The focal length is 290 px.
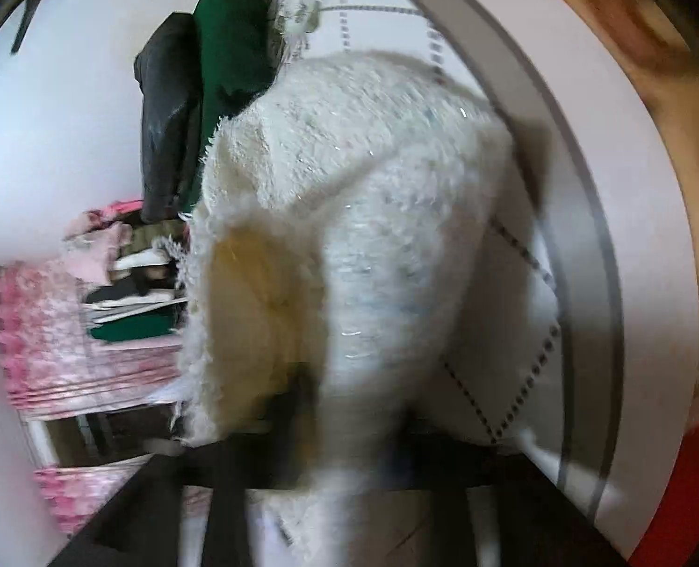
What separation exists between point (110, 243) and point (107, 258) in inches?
3.87

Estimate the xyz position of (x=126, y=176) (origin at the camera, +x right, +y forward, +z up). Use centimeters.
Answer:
(-127.2, 120.1, 64.5)

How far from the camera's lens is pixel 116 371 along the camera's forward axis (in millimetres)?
1487

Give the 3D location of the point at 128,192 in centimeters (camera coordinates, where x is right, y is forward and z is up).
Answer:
(-139.3, 136.4, 60.6)

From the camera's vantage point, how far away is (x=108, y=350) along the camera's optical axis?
4.632 feet

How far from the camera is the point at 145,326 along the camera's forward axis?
4.924 ft

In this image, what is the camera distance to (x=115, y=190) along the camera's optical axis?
1268 millimetres

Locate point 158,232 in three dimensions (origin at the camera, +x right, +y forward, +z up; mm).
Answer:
(-1166, 1467, 331)

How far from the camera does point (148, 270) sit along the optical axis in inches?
58.28

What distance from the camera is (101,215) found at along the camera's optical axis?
135.5cm

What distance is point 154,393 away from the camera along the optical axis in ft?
5.344

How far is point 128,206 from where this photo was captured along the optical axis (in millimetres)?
1460

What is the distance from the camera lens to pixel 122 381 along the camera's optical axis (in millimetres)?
1511
